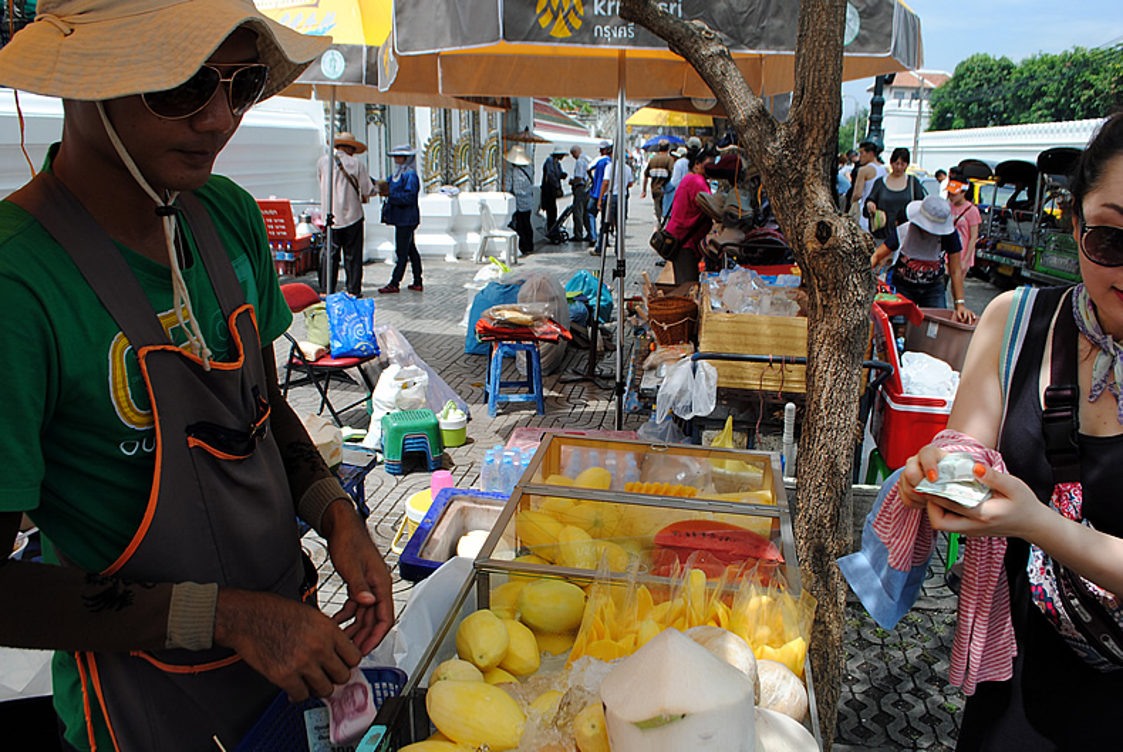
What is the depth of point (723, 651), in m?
1.31
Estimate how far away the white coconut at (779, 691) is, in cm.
134.0
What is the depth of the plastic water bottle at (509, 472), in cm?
379.9
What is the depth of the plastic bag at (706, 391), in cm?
402.0
